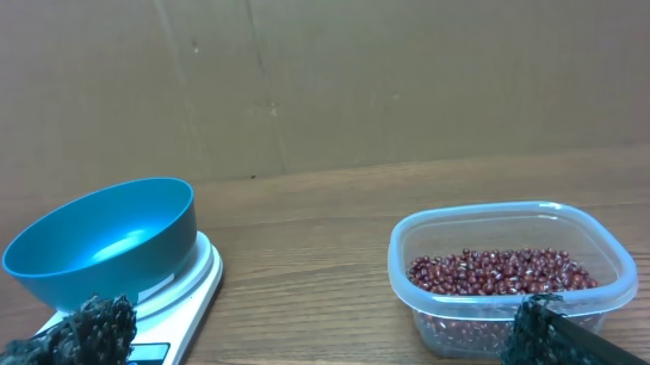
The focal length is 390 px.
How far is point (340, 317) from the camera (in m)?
0.35
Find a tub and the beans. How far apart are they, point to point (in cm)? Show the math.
Tub: at (426, 305), depth: about 25.2 cm
Beans: at (500, 271), depth: about 30.9 cm
Gap in the image plane: about 7.5 cm
Depth gap = 30.9 - 25.2 = 5.7 cm
Straight-line distance = sqrt(gap in the image plane^2 + depth gap^2) = sqrt(7.5^2 + 5.7^2) = 9.4 cm
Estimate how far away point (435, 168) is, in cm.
58.2
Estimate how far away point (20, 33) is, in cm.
60.6
